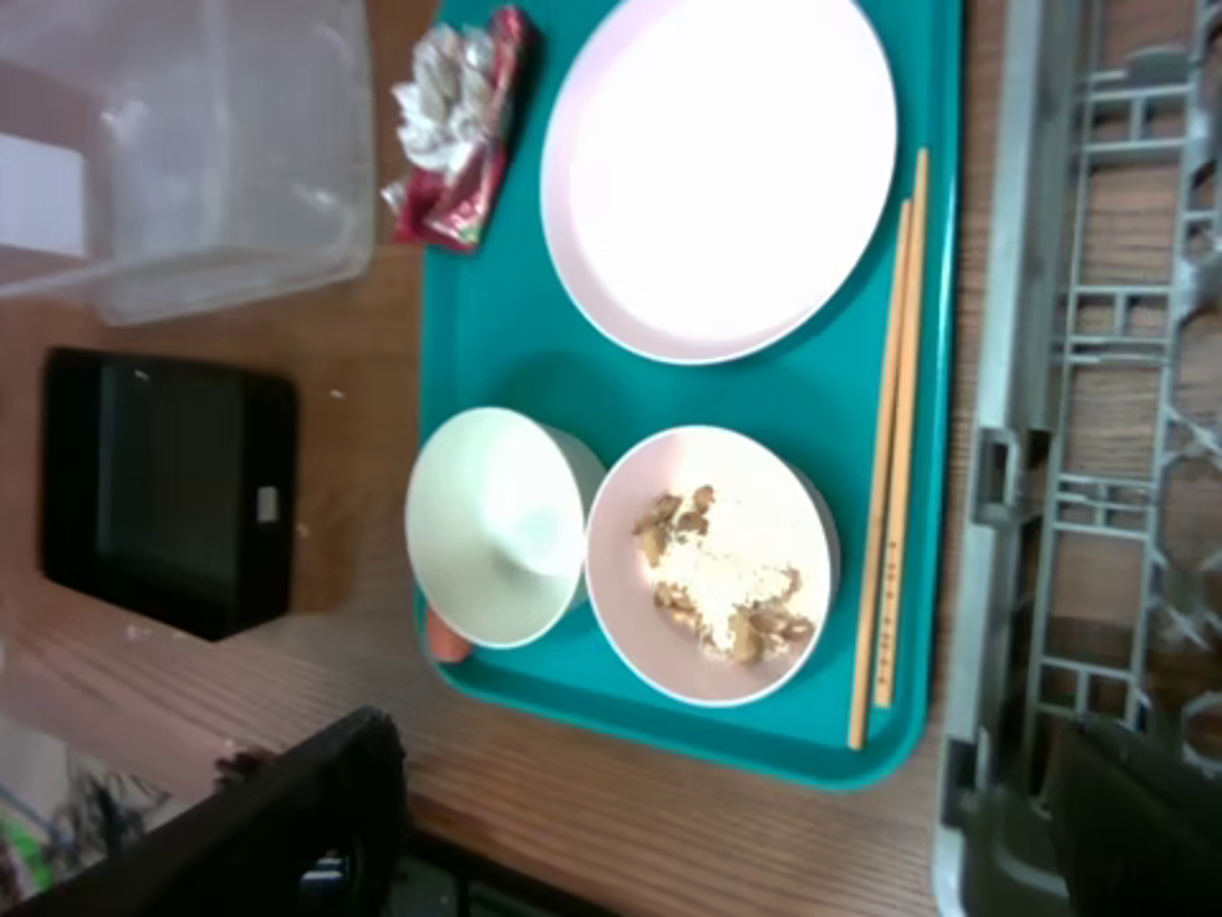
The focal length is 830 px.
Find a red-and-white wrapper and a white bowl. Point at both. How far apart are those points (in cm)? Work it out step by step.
Red-and-white wrapper: pixel (459, 90), depth ≈ 43.8 cm
White bowl: pixel (505, 475), depth ≈ 45.0 cm
Gap in the image plane ≈ 20.6 cm
Depth gap = 45.0 − 43.8 = 1.2 cm
Straight-line distance = √(gap in the image plane² + depth gap²) = √(20.6² + 1.2²) = 20.6 cm
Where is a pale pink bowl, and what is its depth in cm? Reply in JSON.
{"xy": [691, 457], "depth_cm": 38.3}
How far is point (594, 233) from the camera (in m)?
0.430
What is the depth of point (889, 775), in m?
0.368
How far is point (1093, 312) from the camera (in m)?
0.315
